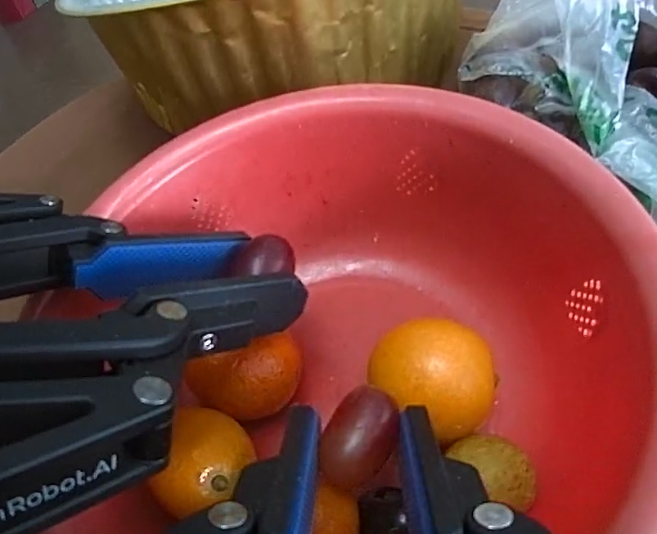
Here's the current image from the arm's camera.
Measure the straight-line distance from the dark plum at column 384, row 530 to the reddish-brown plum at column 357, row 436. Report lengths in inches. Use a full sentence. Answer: The Euclidean distance from the dark plum at column 384, row 530 to the reddish-brown plum at column 357, row 436 measures 1.1 inches.
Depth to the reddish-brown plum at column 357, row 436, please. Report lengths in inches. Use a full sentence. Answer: In this image, the depth of the reddish-brown plum at column 357, row 436 is roughly 4.4 inches.
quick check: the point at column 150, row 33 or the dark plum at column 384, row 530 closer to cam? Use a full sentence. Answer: Between the dark plum at column 384, row 530 and the point at column 150, row 33, the nearer to the camera turns out to be the dark plum at column 384, row 530.
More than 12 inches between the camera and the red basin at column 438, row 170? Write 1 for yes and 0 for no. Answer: 0
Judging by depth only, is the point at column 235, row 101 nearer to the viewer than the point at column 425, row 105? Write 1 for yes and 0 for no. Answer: 0
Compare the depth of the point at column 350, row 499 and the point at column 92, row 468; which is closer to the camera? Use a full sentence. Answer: Of the point at column 350, row 499 and the point at column 92, row 468, the one in front from the camera's view is the point at column 92, row 468.
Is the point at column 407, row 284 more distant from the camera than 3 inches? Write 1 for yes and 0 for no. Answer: 1
